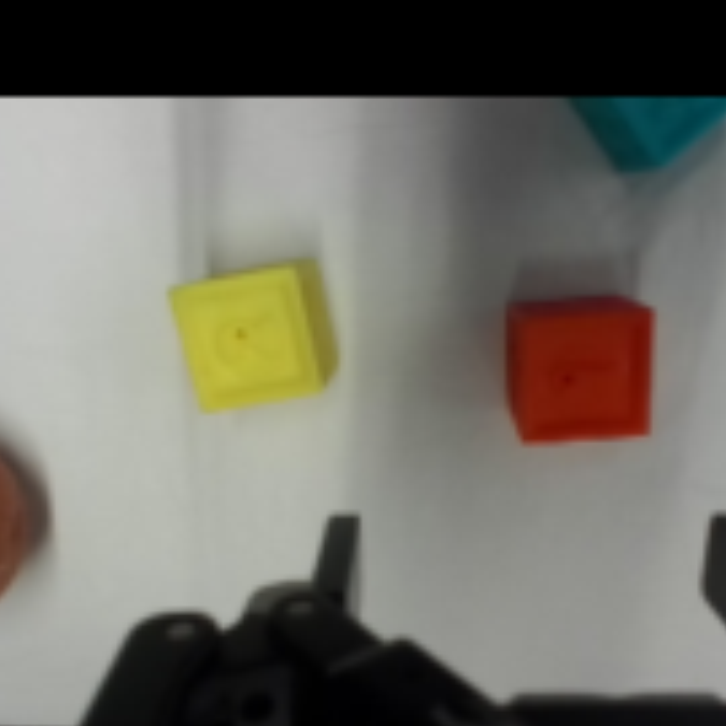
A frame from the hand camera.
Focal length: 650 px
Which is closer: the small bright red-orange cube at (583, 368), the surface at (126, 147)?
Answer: small bright red-orange cube at (583, 368)
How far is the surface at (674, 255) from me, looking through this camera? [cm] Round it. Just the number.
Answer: 31
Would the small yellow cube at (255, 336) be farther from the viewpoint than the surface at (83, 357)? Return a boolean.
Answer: False
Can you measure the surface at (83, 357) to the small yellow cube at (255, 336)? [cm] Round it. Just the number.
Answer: 12
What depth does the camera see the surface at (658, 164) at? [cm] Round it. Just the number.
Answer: 25
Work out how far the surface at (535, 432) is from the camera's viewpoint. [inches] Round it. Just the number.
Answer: 11
